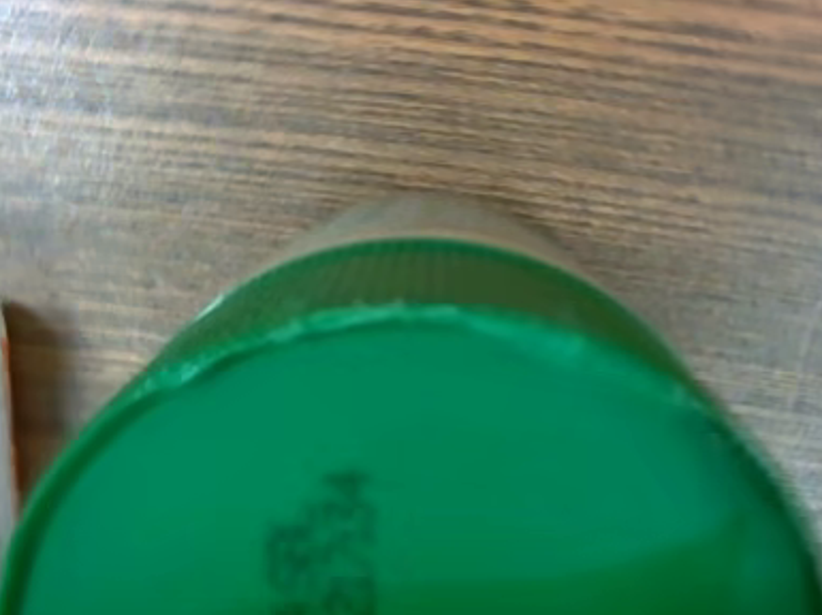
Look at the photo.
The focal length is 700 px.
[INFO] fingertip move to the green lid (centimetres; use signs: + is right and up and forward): (+0.0, +3.5, -2.7)
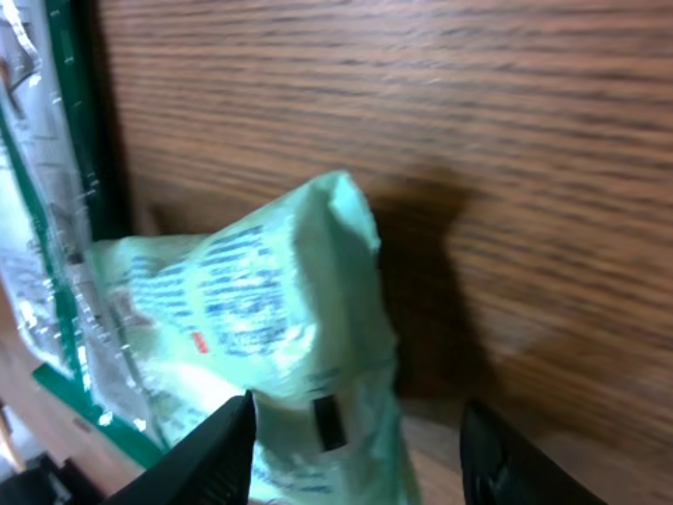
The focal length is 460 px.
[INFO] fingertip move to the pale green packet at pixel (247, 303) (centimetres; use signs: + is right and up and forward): (-2.2, +2.4, +0.6)
